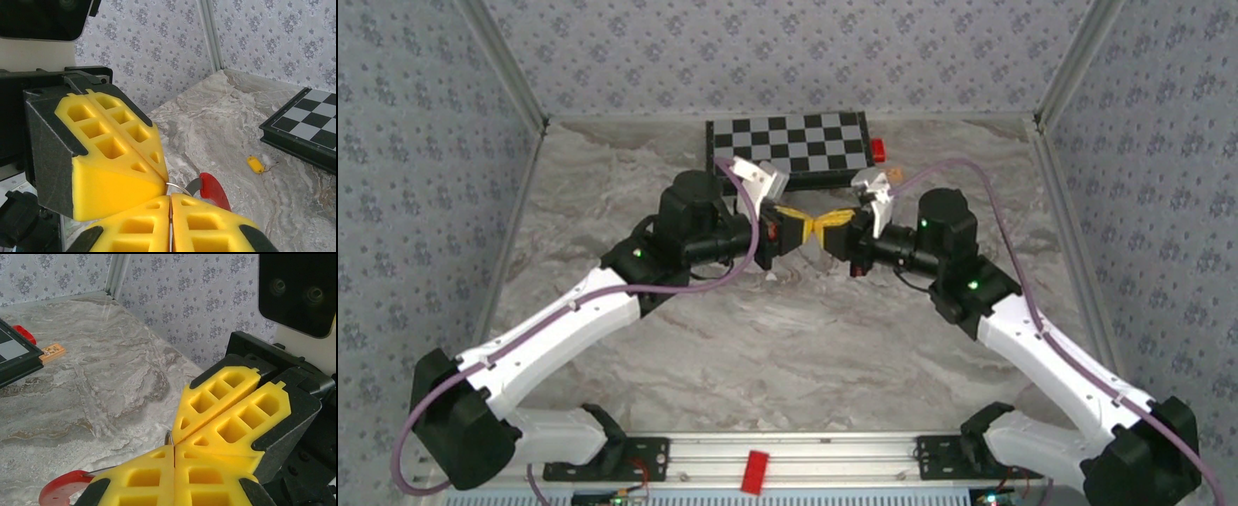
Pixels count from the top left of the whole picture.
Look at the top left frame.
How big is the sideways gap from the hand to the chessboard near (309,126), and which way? 28.6 cm right.
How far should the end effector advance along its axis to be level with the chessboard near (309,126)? Approx. 30.3 cm.
